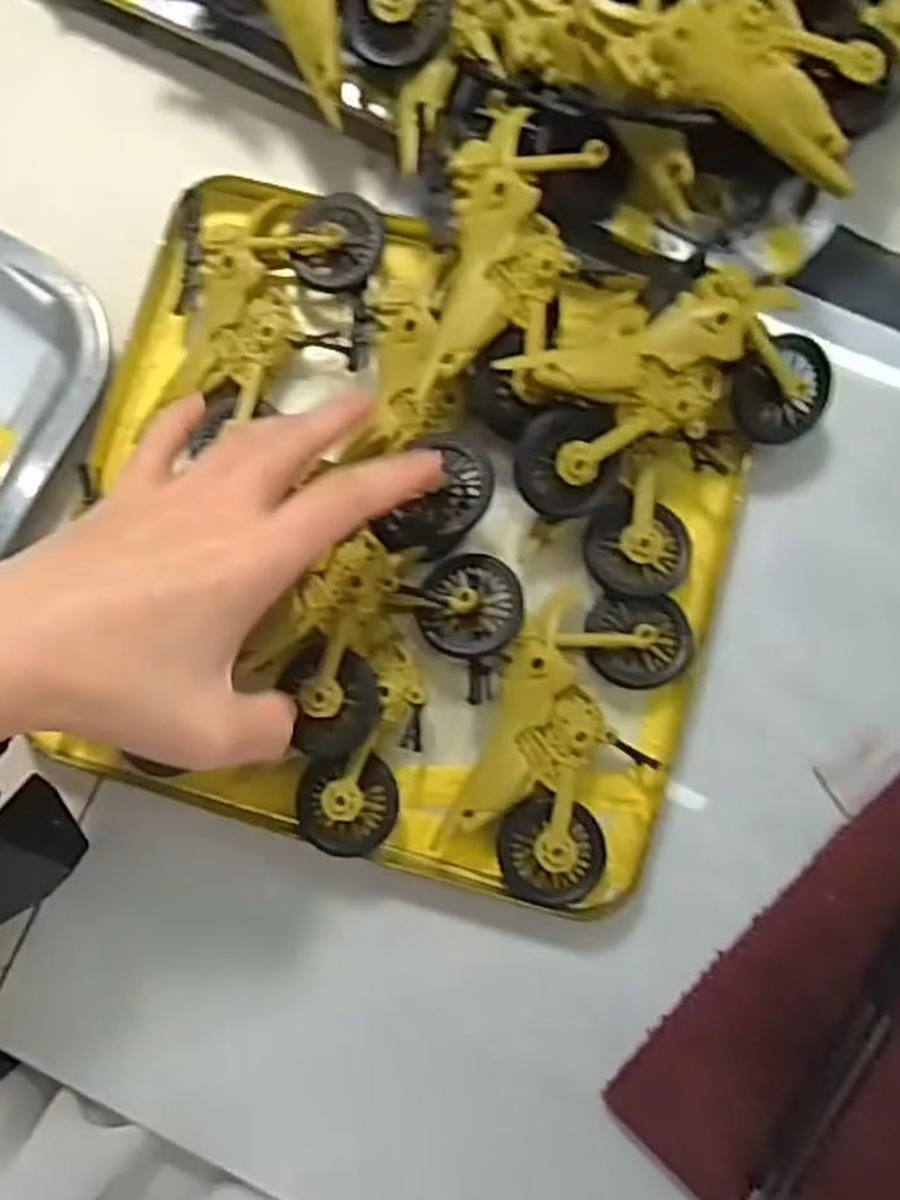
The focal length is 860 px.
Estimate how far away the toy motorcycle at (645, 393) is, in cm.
31.1
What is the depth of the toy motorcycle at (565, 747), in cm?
31.7
